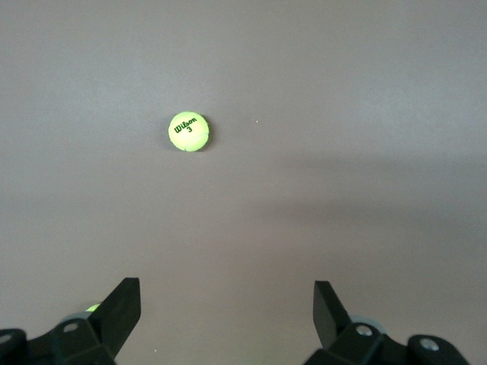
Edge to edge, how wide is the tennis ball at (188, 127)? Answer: about 0.068 m
